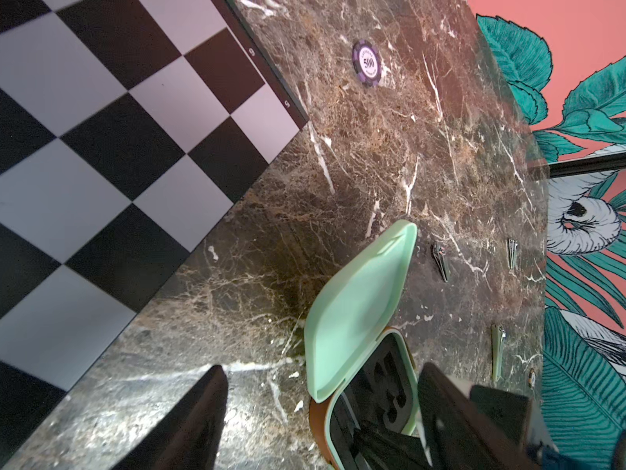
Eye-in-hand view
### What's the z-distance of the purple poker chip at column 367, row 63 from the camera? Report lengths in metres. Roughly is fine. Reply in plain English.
Looks like 0.25 m.

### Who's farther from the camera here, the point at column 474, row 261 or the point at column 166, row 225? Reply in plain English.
The point at column 474, row 261 lies farther out.

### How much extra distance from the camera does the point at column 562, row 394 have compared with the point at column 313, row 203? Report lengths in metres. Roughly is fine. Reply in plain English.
That's about 0.42 m.

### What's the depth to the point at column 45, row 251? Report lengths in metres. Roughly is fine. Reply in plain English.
About 0.10 m.

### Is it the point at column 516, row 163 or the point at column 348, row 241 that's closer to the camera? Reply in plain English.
Going with the point at column 348, row 241.

